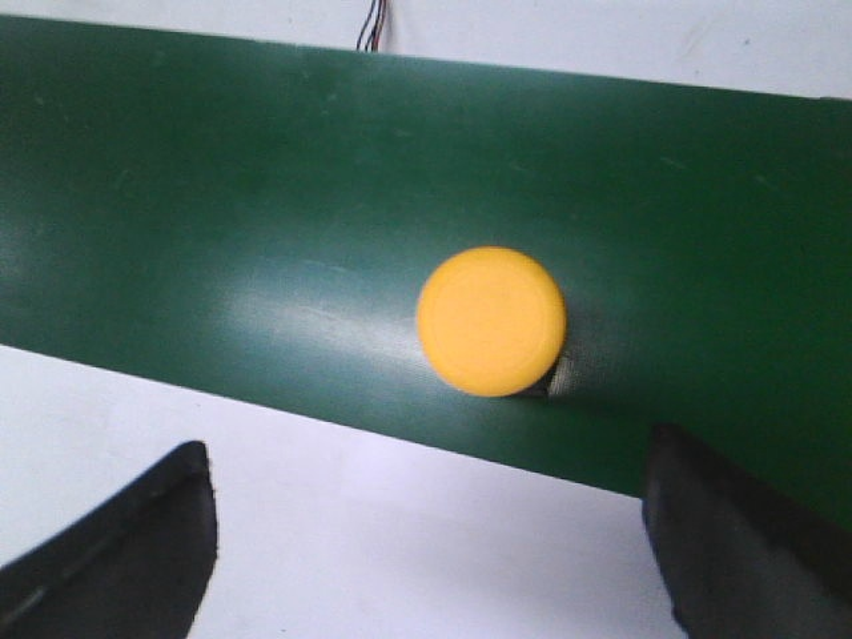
hand lateral shift for the yellow button @ x=493, y=318: right 1.3 cm
the yellow button @ x=493, y=318 offset from the fingertips along pointing direction: 4.3 cm
wrist frame vert delta from the gripper axis to the yellow button @ x=493, y=318: up 1.5 cm
